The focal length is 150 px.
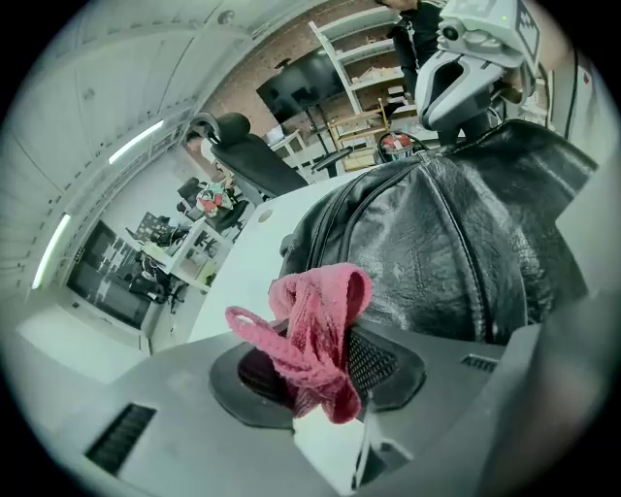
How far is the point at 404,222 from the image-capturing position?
142 mm

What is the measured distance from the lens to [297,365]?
6.3 cm

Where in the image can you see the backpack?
(456,243)

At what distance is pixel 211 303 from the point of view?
0.308 meters

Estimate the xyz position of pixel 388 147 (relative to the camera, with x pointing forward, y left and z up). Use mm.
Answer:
(1157, -707, 964)

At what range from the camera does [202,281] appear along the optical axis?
1876 millimetres

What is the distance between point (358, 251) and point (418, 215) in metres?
0.076

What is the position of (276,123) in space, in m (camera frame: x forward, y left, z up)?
(2.318, 0.748, 2.419)

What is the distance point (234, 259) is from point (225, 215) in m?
1.617

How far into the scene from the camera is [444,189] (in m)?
0.102

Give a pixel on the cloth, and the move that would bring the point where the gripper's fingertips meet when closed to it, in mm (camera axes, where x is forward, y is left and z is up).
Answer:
(313, 334), offset (-35, 8, 5)

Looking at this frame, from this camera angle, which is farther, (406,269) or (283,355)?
(406,269)

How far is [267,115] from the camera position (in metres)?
2.191

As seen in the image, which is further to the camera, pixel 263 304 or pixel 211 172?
pixel 211 172

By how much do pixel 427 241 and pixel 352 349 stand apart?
0.353 ft

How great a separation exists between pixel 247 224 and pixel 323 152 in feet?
9.124

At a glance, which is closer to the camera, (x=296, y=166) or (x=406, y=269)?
(x=406, y=269)

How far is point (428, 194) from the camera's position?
0.121 m

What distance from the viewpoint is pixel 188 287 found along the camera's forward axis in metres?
2.290
